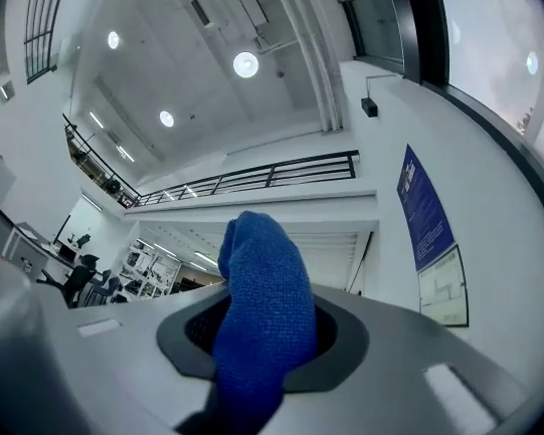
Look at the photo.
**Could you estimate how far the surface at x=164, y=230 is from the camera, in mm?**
Roughly 4344 millimeters.

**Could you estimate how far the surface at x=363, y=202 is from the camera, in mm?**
Roughly 1369 millimeters.

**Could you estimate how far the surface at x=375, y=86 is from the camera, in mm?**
Roughly 658 millimeters.

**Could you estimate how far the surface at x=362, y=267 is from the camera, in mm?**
Roughly 2323 millimeters.

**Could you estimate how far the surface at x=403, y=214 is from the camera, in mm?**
Roughly 640 millimeters.

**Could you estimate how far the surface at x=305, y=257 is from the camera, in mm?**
Roughly 2994 millimeters.

